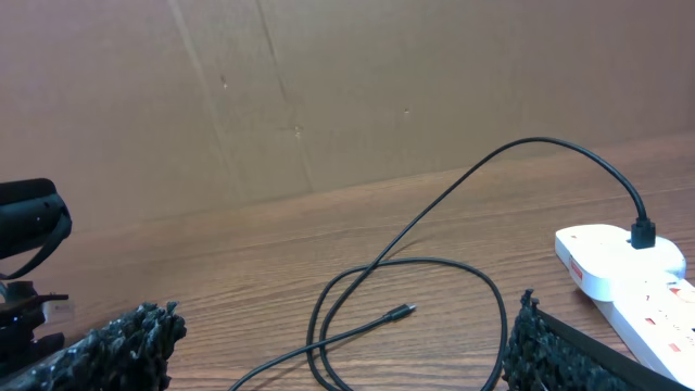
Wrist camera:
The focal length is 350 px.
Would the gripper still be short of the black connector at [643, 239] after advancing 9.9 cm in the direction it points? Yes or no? Yes
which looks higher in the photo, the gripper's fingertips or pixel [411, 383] The gripper's fingertips
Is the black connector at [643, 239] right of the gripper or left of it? Right
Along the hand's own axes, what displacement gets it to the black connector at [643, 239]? 22.2 cm right; 6.8 cm down; 15.3 cm forward
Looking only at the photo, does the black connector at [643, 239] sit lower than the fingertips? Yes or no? No
